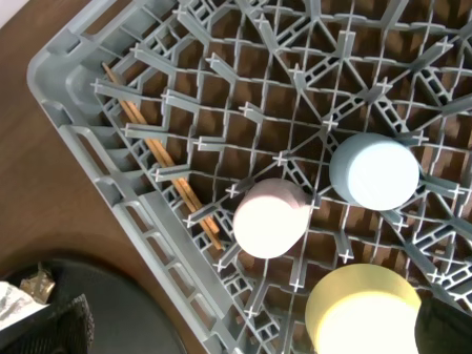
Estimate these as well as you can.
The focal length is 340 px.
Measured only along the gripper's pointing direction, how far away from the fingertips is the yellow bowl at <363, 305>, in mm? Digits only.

163

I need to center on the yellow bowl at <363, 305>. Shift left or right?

right

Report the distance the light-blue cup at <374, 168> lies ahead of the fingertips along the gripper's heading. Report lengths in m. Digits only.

0.187

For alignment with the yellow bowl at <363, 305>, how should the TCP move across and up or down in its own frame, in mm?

right by 99, down by 151

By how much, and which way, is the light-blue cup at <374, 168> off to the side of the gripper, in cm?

right by 9.9

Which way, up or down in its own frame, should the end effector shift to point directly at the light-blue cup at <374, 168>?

down

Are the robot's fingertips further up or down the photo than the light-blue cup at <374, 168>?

down

